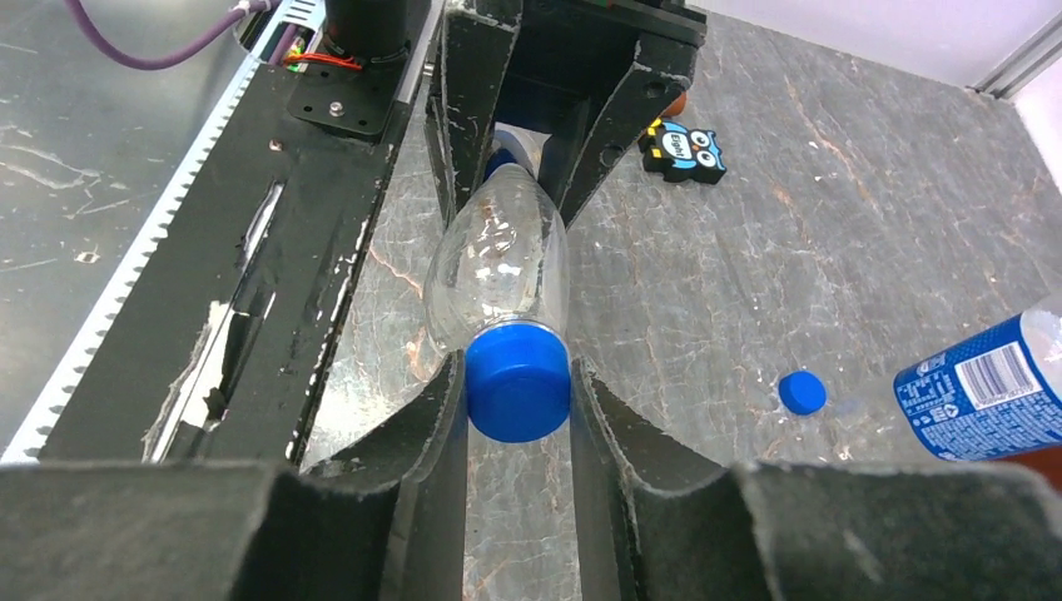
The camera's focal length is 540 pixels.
The span of the smooth round blue cap at [802, 391] from edge to edge is 3 centimeters.
The span of the bottle at [496, 284] from edge to edge is 5 centimeters.
From the lens, the smooth round blue cap at [802, 391] is about 38 centimeters away.
Given the bottle at [496, 284] and the blue label, the farther one from the lens is the blue label.
